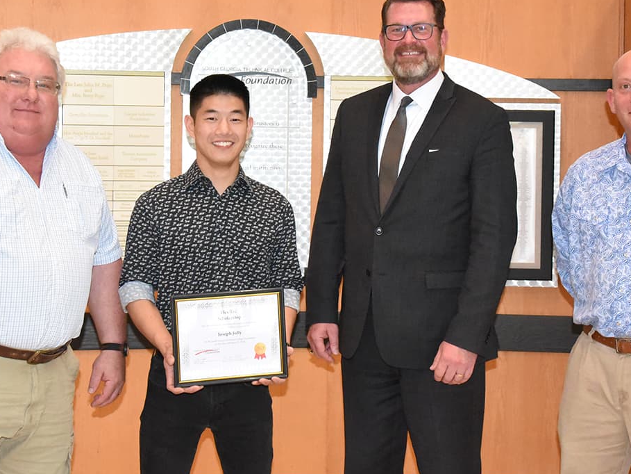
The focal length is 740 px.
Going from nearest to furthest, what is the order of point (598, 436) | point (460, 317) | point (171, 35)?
point (460, 317) < point (598, 436) < point (171, 35)

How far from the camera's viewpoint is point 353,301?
2.47m

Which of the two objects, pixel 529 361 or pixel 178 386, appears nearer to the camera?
pixel 178 386

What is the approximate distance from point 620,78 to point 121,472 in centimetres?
295

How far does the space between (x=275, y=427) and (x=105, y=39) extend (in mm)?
2149

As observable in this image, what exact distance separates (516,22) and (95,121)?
2182mm

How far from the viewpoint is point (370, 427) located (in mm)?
2454

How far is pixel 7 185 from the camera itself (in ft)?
7.15

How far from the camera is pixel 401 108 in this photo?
8.19 feet

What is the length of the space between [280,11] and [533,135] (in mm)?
1437

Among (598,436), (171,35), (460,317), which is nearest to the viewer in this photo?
(460,317)

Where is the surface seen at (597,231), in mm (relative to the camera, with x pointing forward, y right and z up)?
(2722, 1027, 21)

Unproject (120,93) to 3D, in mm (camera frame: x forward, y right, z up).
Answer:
(3708, -974, 715)

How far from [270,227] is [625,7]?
2.41 m

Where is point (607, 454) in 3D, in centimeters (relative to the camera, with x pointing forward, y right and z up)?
(270, 106, -79)

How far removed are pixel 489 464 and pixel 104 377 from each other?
2223mm

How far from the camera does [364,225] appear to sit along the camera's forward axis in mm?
2442

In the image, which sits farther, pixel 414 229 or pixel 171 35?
pixel 171 35

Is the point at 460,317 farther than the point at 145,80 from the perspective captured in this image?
No

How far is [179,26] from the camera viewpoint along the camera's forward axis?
374 cm

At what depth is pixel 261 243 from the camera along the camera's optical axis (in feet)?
8.30

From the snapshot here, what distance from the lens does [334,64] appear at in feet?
12.4

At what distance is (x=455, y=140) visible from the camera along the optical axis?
2.38m
